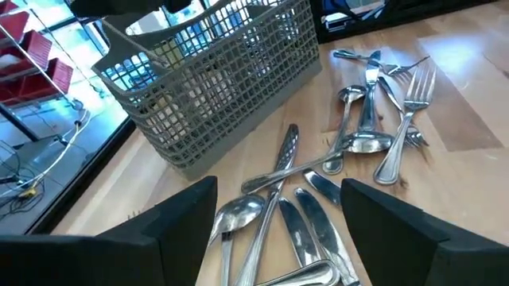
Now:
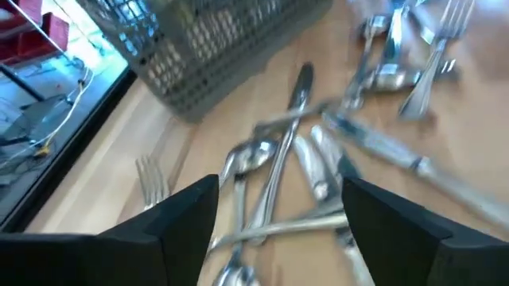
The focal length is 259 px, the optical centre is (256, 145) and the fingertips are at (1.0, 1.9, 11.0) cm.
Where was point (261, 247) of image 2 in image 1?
out of view
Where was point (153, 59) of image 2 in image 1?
[153, 108]
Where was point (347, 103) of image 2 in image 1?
[329, 164]
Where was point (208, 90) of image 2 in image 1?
[208, 146]
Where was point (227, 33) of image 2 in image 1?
[224, 88]
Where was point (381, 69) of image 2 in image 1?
[358, 135]
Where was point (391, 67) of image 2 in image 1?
[367, 134]
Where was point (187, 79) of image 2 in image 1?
[187, 135]
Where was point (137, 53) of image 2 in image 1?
[138, 103]
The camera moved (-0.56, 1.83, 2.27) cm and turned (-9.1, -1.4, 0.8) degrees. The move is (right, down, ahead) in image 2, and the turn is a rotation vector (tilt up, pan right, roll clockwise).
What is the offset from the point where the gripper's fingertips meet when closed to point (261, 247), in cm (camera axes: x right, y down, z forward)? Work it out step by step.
Match in image 1: out of view, so can't triangulate
Depth ≈ 21.4 cm
Right of the camera = (x - centre x) * depth / focal length = (261 - 256) * 21.4 / 259 = 0.4 cm
Down from the camera = (y - centre y) * depth / focal length = (247 - 145) * 21.4 / 259 = 8.4 cm
From the fingertips = (right, down, depth) - fingertips = (0.4, 8.4, 21.4) - (1.0, 1.9, 11.0) = (-0.6, 6.5, 10.4) cm
Between the fingers? no
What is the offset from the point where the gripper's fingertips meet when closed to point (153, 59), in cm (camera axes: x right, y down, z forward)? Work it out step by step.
Match in image 1: (153, 108)
Lens distortion: too large to triangulate
Depth ≈ 27.4 cm
Right of the camera = (x - centre x) * depth / focal length = (153 - 256) * 27.4 / 259 = -10.9 cm
Down from the camera = (y - centre y) * depth / focal length = (59 - 145) * 27.4 / 259 = -9.1 cm
From the fingertips = (right, down, depth) - fingertips = (-10.9, -9.1, 27.4) - (1.0, 1.9, 11.0) = (-11.9, -11.0, 16.4) cm
Between the fingers? no
